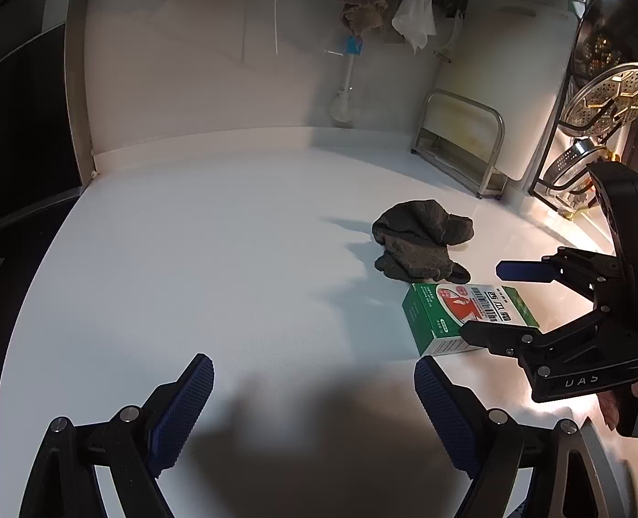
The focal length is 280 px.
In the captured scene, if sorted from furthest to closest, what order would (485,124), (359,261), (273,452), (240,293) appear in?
(485,124)
(359,261)
(240,293)
(273,452)

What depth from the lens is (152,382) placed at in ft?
0.464

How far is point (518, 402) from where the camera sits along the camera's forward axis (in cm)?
15.4

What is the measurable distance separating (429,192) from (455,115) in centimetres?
20.7

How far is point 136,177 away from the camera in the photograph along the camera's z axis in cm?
37.0

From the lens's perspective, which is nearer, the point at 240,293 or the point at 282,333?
the point at 282,333

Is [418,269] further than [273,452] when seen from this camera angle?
Yes

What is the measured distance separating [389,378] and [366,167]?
0.388 meters

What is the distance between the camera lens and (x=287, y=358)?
172mm

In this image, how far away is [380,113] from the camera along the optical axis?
1.737 ft

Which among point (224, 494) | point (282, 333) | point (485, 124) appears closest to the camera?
point (224, 494)

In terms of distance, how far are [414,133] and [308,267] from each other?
0.509 metres

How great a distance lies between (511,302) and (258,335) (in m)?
0.214

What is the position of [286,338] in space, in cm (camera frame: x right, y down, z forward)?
(-2.2, 5.4, 18.4)

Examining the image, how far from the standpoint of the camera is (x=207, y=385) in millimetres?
100

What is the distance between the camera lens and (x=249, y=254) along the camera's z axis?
0.249 meters

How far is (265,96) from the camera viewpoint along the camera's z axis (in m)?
0.437

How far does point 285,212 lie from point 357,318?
0.158 metres

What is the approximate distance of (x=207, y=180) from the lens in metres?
0.366

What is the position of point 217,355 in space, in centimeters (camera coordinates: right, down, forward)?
(-6.7, 6.2, 16.6)

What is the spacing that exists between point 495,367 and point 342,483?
150mm

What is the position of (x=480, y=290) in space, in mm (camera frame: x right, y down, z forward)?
(136, 24, 206)

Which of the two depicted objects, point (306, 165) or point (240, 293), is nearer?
point (240, 293)
